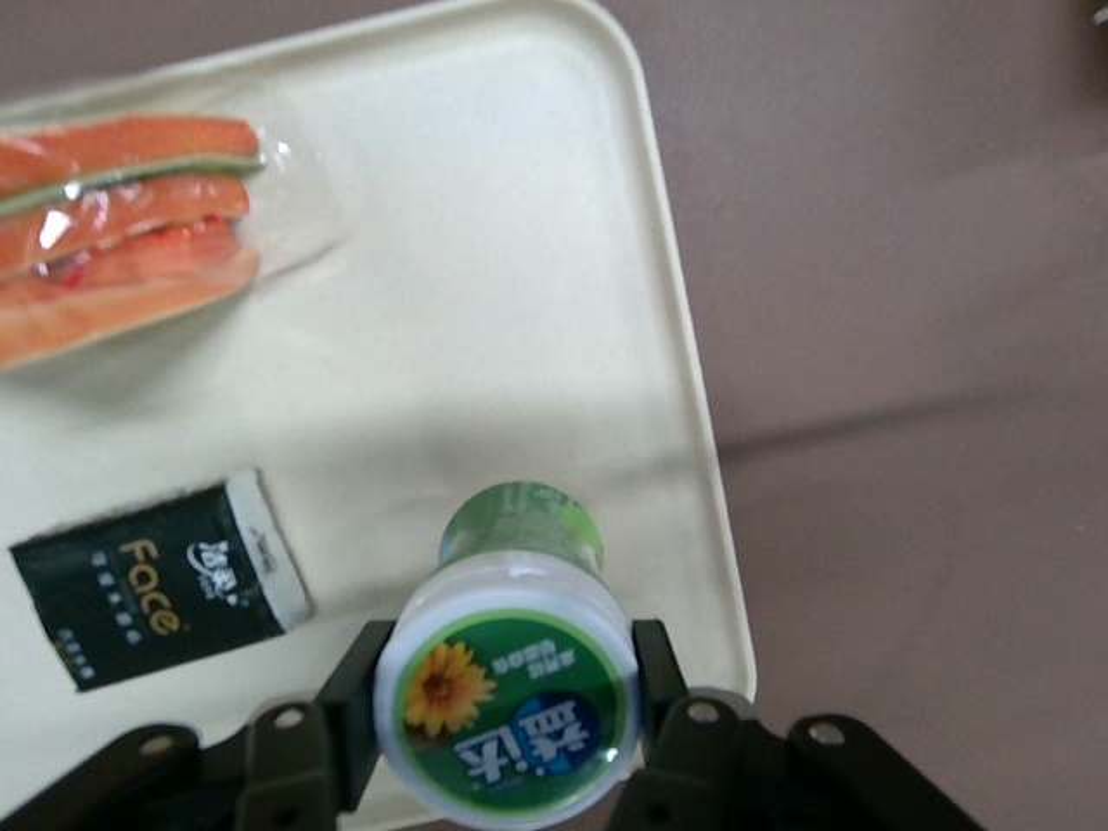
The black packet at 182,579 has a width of 5.2 centimetres.
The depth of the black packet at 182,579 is 21.1 centimetres.
